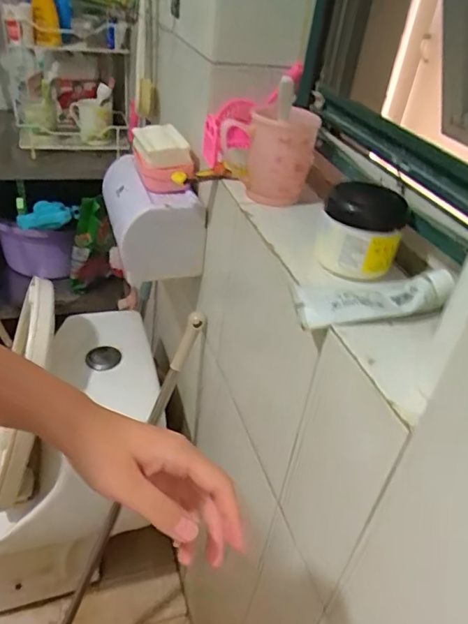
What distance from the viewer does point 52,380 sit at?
0.34m

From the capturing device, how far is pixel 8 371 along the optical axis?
33.7 cm

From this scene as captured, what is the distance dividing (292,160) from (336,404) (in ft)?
0.93

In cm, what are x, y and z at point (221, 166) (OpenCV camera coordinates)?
(-1.7, -19.2, 66.0)

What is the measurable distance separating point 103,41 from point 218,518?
118.2 centimetres

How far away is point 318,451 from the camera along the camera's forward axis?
524 millimetres

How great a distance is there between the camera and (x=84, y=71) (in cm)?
135.9

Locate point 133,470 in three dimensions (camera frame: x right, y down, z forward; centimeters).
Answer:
(-6.5, 10.2, 32.0)

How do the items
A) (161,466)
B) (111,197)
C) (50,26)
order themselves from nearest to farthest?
(161,466), (111,197), (50,26)

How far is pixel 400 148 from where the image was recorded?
20.65 inches

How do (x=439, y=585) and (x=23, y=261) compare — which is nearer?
(x=439, y=585)

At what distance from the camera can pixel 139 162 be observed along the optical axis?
749mm

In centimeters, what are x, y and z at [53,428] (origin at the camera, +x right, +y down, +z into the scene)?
(-11.9, 7.7, 32.8)

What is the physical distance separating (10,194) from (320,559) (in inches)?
43.21

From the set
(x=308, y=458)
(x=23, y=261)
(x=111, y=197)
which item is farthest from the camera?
(x=23, y=261)

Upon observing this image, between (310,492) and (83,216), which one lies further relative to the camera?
(83,216)

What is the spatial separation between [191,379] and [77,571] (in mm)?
657

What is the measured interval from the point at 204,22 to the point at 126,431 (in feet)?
1.83

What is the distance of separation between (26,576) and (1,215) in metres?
0.88

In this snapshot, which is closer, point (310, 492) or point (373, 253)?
point (373, 253)

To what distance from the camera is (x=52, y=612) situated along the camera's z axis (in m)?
1.12

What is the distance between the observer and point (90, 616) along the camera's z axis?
1.13 meters

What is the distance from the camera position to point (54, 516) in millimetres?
892
